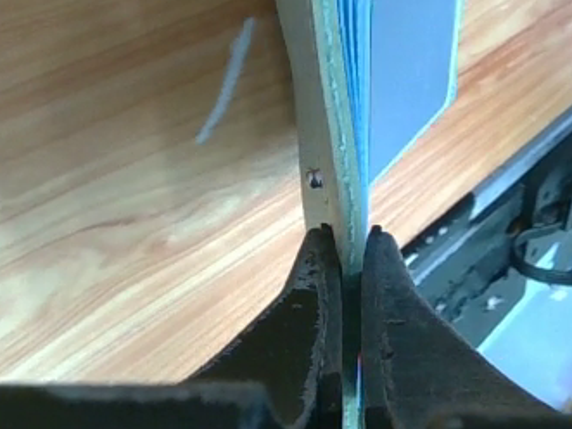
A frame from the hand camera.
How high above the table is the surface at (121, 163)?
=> about 0.0 centimeters
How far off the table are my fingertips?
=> about 5.7 centimeters
